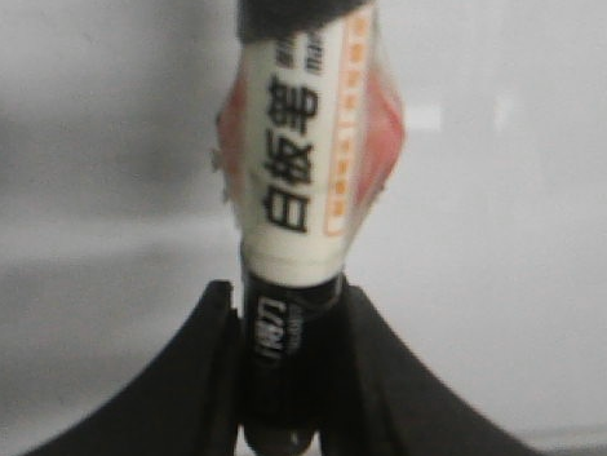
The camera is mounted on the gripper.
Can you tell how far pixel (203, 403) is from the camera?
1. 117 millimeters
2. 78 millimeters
2
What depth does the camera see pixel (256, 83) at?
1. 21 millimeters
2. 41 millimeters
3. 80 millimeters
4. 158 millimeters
3
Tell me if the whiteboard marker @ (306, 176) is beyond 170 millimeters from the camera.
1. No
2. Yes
1
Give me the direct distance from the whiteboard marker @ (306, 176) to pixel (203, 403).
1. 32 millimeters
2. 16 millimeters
1
